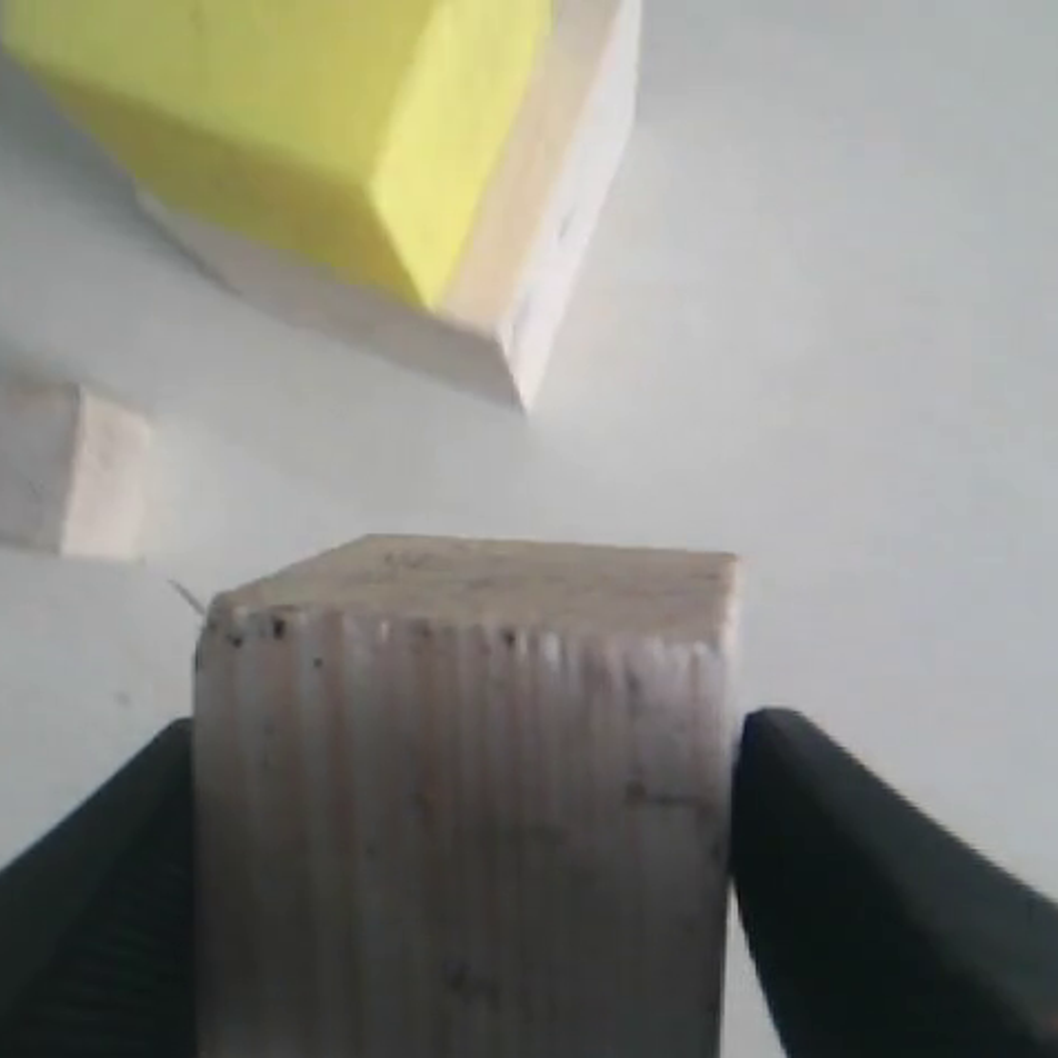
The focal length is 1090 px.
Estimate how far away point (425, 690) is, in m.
0.099
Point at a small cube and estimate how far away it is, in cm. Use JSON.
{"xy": [32, 465], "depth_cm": 26.7}
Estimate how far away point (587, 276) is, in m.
0.293
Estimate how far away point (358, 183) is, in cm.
15.4
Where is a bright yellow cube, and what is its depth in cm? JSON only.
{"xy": [332, 132], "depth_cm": 15.2}
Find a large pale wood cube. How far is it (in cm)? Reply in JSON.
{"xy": [465, 739], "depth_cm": 9.8}
